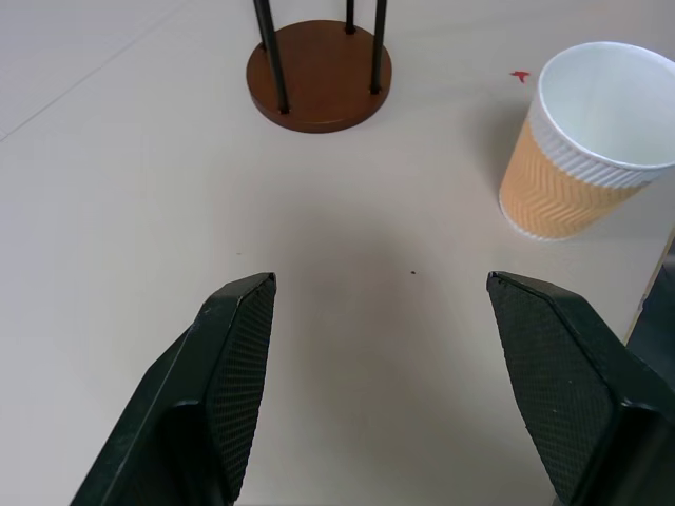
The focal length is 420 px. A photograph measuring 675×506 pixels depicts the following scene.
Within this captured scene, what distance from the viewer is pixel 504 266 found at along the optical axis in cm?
24.1

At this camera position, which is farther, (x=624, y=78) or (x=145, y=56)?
(x=145, y=56)

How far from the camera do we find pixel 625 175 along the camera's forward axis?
7.02 inches

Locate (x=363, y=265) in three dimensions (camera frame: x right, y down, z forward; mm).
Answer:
(15, 6, 245)

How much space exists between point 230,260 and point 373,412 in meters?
0.121

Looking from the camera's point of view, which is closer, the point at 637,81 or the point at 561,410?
the point at 561,410

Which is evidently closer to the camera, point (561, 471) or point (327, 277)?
point (561, 471)

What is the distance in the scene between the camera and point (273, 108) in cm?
28.8

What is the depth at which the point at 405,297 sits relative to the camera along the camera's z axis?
0.235 metres

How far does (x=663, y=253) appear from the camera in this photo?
24.2 cm

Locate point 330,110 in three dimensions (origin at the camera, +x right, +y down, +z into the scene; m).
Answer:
(-0.005, -0.099, 0.284)

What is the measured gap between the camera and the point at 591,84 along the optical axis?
206 millimetres

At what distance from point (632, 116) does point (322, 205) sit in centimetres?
17.2

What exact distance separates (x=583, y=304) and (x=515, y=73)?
0.281 m

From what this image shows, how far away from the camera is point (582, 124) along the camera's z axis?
21.7cm

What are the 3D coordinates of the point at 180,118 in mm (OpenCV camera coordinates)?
(-113, -99, 299)

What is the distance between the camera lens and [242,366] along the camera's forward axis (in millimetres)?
74

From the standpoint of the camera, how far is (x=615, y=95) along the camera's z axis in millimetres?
206

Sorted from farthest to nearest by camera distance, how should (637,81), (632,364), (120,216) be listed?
1. (120,216)
2. (637,81)
3. (632,364)

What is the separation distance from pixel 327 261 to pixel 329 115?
10.5 cm

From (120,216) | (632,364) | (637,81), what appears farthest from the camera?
(120,216)

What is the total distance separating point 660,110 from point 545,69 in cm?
6.1

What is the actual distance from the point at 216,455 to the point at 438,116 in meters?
0.271
